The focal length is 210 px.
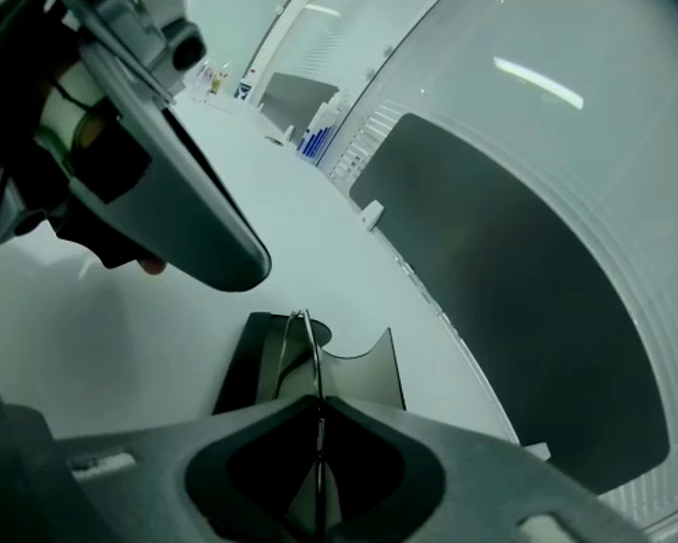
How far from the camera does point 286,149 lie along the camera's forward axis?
0.603 m

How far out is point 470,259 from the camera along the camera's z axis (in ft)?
1.075

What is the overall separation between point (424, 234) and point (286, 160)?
398 millimetres

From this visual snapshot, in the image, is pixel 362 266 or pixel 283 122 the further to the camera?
pixel 283 122

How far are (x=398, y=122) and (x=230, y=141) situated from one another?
0.401m

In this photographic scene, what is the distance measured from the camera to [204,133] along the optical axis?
15.29 inches

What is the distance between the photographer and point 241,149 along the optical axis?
41.9cm

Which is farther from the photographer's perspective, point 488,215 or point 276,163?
point 276,163

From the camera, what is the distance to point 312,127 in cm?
56.4

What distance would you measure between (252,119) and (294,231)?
29.88 inches

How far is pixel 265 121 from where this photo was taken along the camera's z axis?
2.668ft

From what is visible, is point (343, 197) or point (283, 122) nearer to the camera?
point (343, 197)

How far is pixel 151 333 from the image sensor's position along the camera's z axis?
111mm

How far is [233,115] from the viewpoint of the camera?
0.633 metres

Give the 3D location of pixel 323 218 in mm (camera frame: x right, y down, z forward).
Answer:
(-28, -99, 378)

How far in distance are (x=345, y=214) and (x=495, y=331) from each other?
0.367 meters

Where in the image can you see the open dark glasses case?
(242, 365)

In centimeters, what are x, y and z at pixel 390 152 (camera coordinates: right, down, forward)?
(12.0, -27.5, 44.7)
